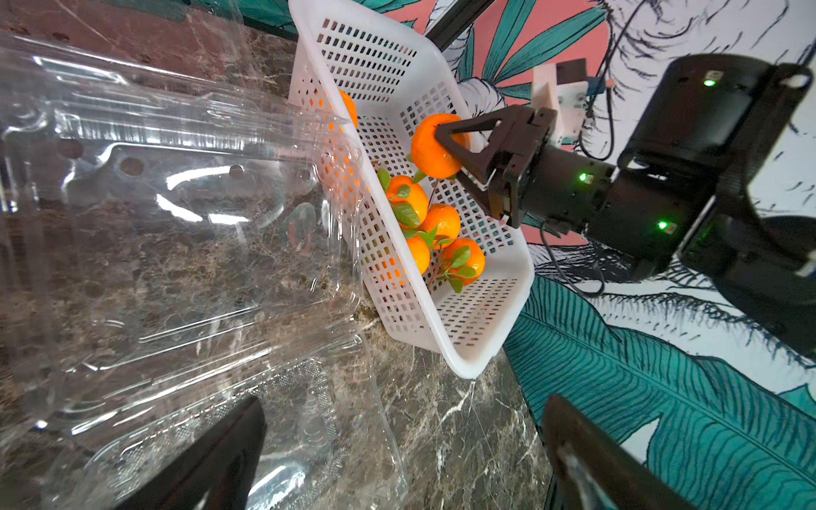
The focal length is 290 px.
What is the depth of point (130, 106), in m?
0.219
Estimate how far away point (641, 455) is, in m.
0.472
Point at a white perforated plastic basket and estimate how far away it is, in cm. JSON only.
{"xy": [361, 52], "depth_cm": 33.9}
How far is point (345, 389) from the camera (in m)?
0.272
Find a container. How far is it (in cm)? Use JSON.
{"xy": [182, 287], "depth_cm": 20.8}
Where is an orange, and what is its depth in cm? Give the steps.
Pixel: (443, 216)
Edges: (435, 238), (452, 206)
Apparent size = √((452 − 435)² + (238 − 206)²) = 36 px
Actual size ≈ 4.5 cm
Depth = focal length × actual size ÷ apparent size = 290 × 4.5 ÷ 36 = 36.2 cm
